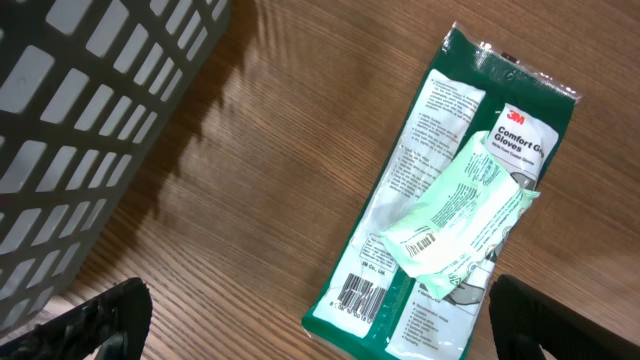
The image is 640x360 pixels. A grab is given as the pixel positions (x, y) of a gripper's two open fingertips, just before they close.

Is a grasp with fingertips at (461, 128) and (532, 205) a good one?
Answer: No

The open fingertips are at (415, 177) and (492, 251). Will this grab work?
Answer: Yes

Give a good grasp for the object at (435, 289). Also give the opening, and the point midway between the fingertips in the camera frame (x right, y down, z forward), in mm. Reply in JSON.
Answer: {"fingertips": [[400, 194], [478, 268]], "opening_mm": 90, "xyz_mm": [98, 42, 268]}

